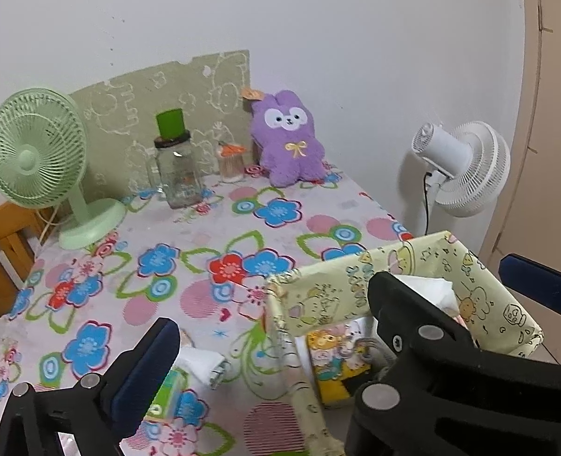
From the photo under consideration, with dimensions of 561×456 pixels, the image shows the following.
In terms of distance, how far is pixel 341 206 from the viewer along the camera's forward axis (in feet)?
1.655

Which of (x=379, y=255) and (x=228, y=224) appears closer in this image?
(x=379, y=255)

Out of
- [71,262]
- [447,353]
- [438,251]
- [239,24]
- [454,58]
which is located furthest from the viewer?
[454,58]

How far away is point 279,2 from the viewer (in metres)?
0.496

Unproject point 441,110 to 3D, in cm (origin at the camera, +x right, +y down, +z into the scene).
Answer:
(50.9, -38.3, 75.9)

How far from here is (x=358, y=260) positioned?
0.243 m

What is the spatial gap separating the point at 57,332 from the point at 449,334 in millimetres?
453

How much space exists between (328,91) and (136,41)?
1.545 feet

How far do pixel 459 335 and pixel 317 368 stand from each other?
19.0cm

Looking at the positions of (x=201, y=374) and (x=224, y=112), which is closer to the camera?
(x=201, y=374)

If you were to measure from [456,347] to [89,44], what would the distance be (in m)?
0.724

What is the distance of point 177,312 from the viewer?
330mm

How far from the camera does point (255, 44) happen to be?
1.778 feet

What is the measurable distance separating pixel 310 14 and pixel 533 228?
112.5cm

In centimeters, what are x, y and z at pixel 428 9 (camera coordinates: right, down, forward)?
(40.9, -63.8, 56.0)

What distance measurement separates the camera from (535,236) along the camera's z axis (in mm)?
824

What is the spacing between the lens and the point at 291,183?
58.3 cm

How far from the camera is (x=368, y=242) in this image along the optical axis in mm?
414

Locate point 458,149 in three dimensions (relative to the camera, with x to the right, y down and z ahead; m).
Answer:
(0.461, -0.211, 0.624)

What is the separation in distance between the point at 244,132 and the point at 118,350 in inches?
21.01

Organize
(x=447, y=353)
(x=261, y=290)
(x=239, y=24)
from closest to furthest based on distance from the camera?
(x=447, y=353) < (x=261, y=290) < (x=239, y=24)

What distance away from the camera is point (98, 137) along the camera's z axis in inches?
21.22

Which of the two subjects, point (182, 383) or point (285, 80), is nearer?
point (182, 383)
